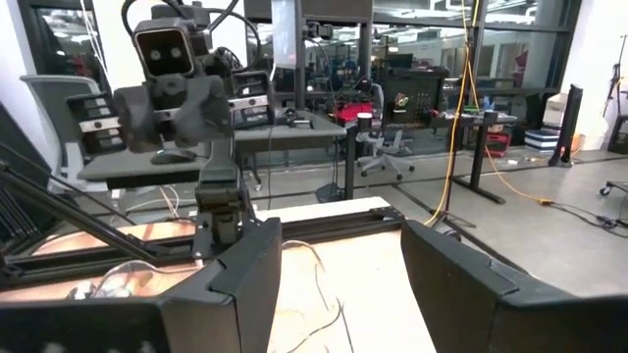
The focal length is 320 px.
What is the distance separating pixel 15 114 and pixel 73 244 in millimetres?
2800

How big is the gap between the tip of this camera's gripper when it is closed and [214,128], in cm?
22.4

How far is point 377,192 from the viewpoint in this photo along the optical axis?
3.093 meters

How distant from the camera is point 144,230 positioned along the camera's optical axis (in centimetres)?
67.2

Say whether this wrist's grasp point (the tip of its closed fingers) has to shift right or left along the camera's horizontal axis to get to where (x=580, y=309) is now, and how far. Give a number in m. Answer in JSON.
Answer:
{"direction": "right", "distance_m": 0.026}

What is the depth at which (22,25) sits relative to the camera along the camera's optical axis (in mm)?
2618

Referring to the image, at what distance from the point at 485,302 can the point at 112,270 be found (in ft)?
1.956

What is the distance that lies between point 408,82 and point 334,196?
1.140 meters

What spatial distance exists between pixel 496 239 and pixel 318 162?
6.571ft

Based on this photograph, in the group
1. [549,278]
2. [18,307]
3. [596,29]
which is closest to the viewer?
[18,307]

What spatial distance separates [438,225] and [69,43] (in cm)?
352.8

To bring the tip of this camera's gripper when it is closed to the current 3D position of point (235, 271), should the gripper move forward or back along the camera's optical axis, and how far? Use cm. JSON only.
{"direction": "back", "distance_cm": 4.3}

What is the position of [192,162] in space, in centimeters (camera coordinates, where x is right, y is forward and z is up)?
(-37.6, 93.1, 3.9)

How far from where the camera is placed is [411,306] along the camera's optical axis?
1.547ft

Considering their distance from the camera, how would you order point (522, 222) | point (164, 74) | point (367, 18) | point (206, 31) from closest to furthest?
1. point (164, 74)
2. point (206, 31)
3. point (522, 222)
4. point (367, 18)

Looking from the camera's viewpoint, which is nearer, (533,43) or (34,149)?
(34,149)

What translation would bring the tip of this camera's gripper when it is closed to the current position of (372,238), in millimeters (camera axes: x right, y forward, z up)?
(97, 544, -112)

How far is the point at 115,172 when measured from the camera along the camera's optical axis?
867 millimetres

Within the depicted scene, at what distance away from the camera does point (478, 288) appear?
65 millimetres

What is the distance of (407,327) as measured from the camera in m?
0.433

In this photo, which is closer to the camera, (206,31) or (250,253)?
(250,253)

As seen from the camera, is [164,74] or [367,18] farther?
[367,18]

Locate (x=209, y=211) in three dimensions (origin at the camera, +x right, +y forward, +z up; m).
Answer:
(-0.204, 0.582, -0.066)

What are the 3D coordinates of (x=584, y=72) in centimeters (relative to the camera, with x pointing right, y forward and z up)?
(347.4, 412.5, 136.3)

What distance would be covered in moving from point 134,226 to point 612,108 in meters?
5.774

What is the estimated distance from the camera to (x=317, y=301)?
1.572ft

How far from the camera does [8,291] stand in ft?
1.613
